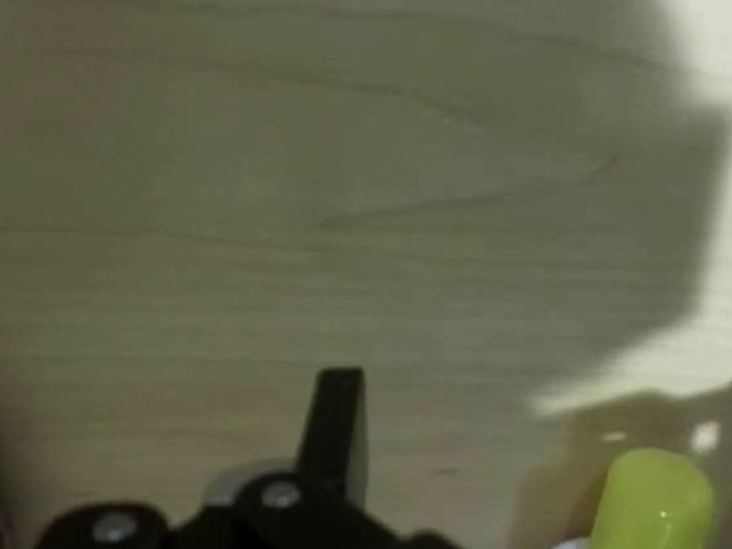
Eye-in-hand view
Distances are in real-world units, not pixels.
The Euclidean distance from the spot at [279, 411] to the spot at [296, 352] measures 1.5 centimeters.
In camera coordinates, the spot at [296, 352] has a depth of 19.1 centimeters.
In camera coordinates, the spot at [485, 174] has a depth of 17.4 centimeters.
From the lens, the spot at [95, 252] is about 18.5 centimeters away.
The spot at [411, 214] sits 17.8 centimeters from the camera.
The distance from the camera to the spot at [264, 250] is 18.3 centimeters.
